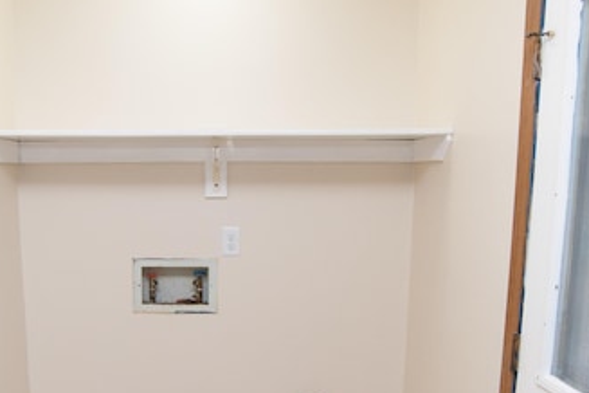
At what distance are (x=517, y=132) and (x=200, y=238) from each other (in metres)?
1.20

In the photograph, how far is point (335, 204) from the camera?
2210 millimetres

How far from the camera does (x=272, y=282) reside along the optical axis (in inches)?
85.7

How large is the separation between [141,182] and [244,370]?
3.09 feet

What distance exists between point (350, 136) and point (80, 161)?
108cm

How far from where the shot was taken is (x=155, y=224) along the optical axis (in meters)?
2.07

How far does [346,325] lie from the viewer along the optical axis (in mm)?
2236

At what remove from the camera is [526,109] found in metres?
1.46

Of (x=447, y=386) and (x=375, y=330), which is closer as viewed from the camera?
(x=447, y=386)

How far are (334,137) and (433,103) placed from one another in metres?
0.38

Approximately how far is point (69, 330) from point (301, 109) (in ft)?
4.56

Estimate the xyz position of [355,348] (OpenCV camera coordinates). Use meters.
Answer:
(0.26, 0.68, 2.25)

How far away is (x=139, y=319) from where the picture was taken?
2078mm

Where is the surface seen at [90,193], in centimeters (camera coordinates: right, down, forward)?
(-87, -1, 202)

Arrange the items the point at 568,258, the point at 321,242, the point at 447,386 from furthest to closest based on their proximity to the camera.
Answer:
the point at 321,242, the point at 447,386, the point at 568,258

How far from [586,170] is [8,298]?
6.23ft

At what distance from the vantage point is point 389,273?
226 cm

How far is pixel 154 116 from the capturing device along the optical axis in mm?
2093

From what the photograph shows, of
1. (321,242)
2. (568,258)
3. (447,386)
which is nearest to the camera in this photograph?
(568,258)

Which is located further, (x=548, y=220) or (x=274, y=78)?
(x=274, y=78)

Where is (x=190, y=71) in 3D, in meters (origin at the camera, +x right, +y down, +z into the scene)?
(-0.45, -0.51, 2.11)

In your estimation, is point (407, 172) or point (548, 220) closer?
point (548, 220)

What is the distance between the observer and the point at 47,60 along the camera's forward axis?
2007 millimetres
